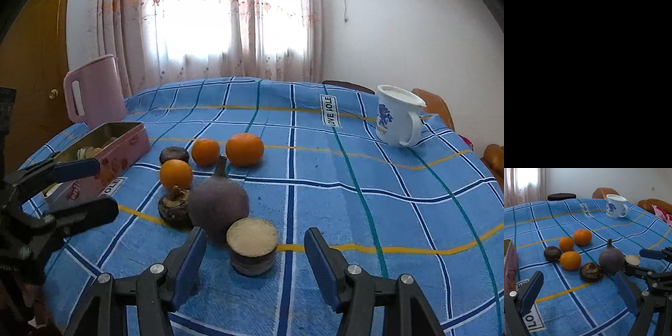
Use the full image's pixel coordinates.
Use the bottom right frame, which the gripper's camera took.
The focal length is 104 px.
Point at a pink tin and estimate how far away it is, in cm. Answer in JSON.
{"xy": [509, 264], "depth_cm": 14.8}
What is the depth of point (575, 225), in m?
0.352
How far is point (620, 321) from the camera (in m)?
0.110
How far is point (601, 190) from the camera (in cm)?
135.7
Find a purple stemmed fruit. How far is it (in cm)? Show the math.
Pixel: (611, 260)
Edges: (600, 266), (620, 249)
Apparent size = √((620 - 600)² + (266 - 249)²) = 26 px
Actual size ≈ 4.6 cm
Distance from the camera = focal length × actual size / apparent size = 104 × 4.6 / 26 = 18.4 cm
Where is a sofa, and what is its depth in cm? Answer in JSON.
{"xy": [665, 211], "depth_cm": 184.8}
